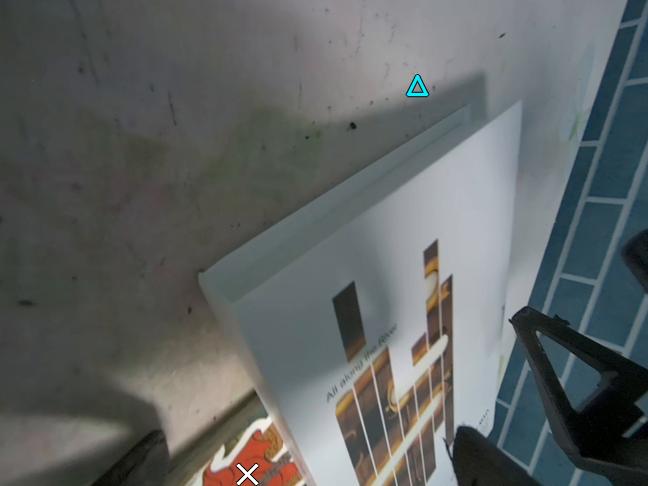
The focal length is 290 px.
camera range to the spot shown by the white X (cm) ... 11.0
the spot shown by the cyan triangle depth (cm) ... 14.0
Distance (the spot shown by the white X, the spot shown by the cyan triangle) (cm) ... 17.3
